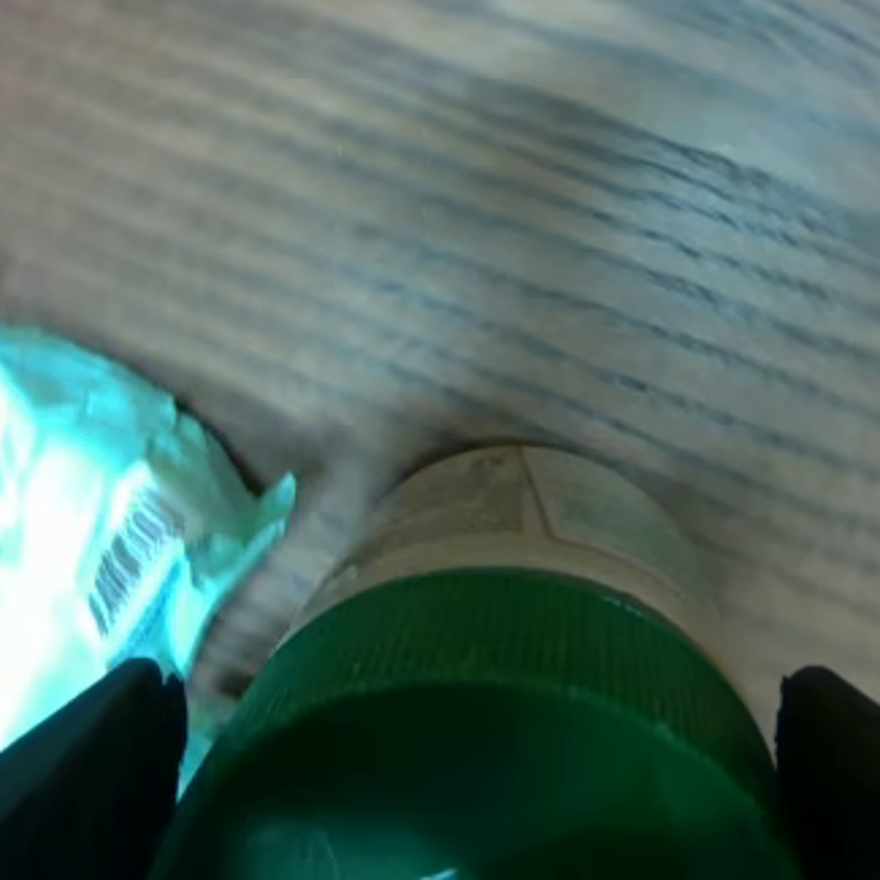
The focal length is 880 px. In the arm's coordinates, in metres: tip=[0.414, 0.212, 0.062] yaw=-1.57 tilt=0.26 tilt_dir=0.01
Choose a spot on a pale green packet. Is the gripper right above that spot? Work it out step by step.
Pale green packet: pixel (33, 532)
Where the gripper would land: (496, 711)
Offset right in the image ≈ -0.078 m
Offset up in the image ≈ 0.001 m
Image right, in the arm's axes = (cos(yaw), sin(yaw)) = (cos(-1.57), sin(-1.57)) = (0.001, -1.000)
Image up, in the arm's axes = (-sin(yaw), cos(yaw)) = (1.000, 0.001)
Move = offset right * image right + offset up * image up = -0.078 * (0.001, -1.000) + 0.001 * (1.000, 0.001) = (0.001, 0.078) m
Target = tip + move = (0.414, 0.212) + (0.001, 0.078) = (0.415, 0.290) m
Distance to move = sqrt(0.001^2 + 0.078^2) = 0.078 m
Lined up (within 0.02 m)? 0.078 >= 0.02, so no
